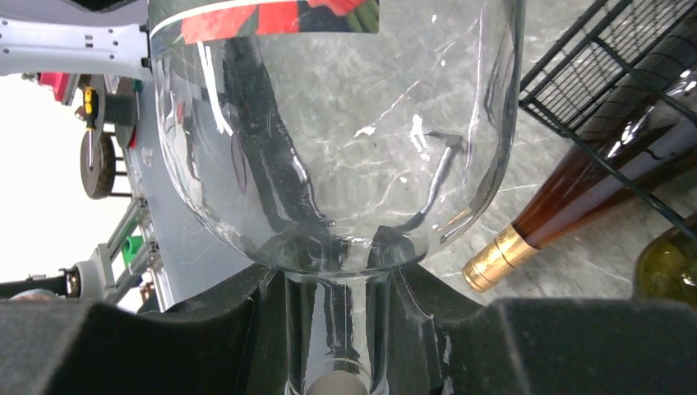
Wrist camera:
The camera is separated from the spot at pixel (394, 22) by sixty-one millimetres.
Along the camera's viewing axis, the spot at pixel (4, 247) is one thousand five hundred sixteen millimetres out.
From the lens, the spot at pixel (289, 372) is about one hundred thirteen millimetres away.
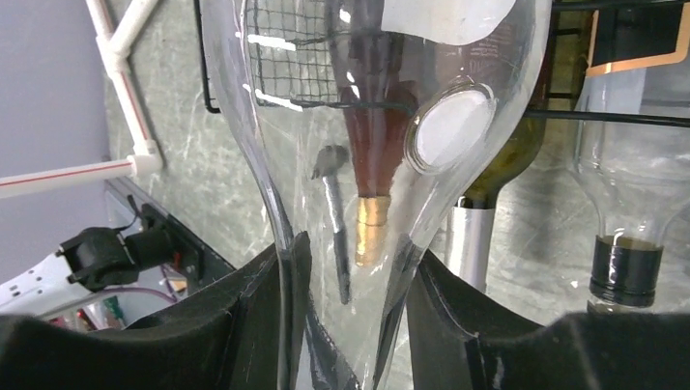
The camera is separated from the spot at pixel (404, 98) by ninety-six millimetres.
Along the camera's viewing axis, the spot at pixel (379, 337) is one hundred eleven millimetres out.
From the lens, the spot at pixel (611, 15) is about one hundred sixty-three millimetres away.
